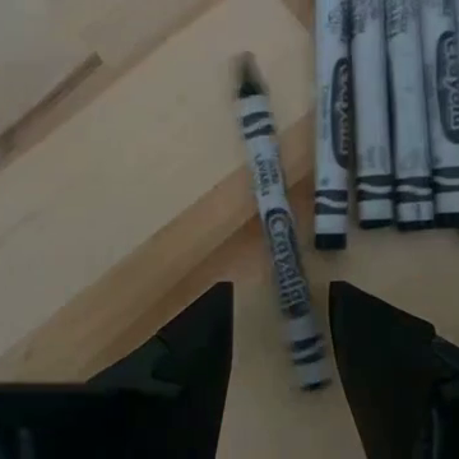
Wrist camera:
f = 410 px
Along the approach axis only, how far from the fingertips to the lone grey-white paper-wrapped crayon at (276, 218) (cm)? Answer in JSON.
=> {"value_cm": 0.8}
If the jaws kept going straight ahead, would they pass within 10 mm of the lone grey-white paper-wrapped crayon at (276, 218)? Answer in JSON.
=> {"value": false}
